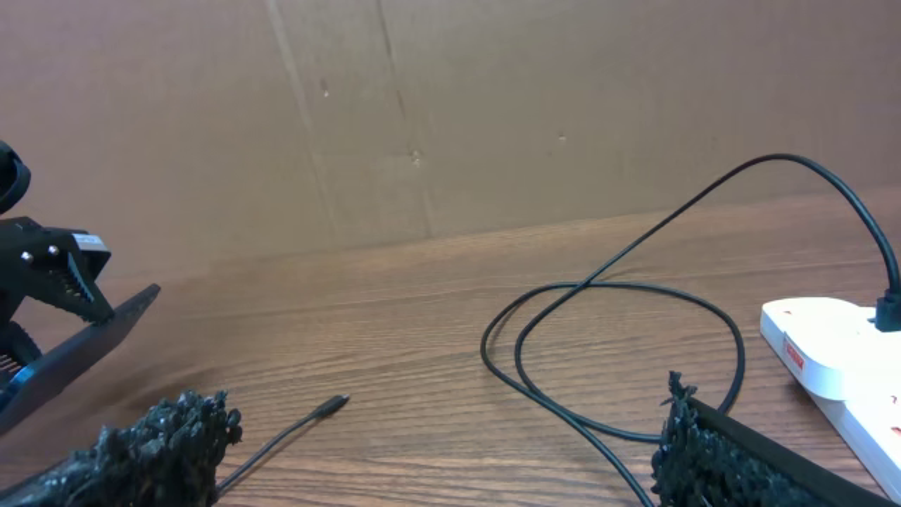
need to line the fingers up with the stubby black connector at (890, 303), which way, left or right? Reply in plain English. From what I can see, right.
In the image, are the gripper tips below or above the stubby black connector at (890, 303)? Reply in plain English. The gripper tips appear below the stubby black connector at (890, 303) in the image.
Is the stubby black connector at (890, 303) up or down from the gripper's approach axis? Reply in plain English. Move the gripper down.
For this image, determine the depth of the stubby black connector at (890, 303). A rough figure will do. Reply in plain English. Maybe 27 cm.
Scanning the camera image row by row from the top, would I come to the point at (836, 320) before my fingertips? Yes.
